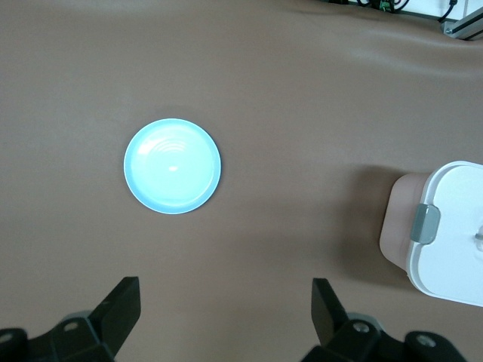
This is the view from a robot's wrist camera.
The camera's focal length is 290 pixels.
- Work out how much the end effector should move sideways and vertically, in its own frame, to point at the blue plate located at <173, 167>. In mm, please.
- 130 millimetres left, 60 millimetres up
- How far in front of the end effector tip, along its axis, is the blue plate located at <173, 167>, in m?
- Roughly 0.419 metres
